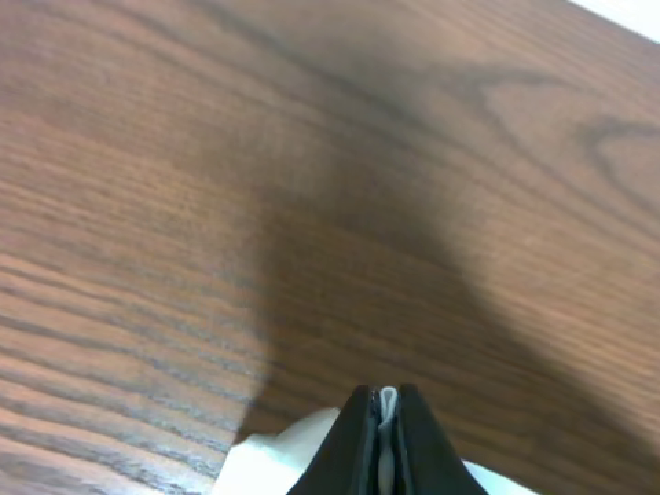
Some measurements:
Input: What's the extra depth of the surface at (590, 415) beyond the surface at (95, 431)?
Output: about 3.1 cm
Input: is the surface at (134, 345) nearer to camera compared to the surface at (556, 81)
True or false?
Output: true
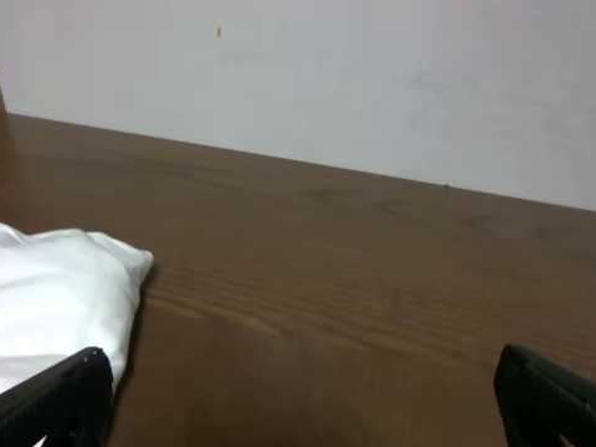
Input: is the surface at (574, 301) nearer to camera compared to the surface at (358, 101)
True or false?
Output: true
